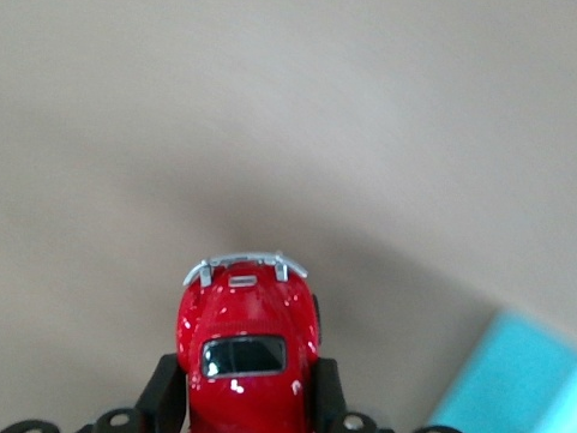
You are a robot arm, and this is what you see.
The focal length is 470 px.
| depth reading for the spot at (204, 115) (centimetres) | 30 |
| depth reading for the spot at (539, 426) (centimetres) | 32 |
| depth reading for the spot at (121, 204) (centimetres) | 31 |
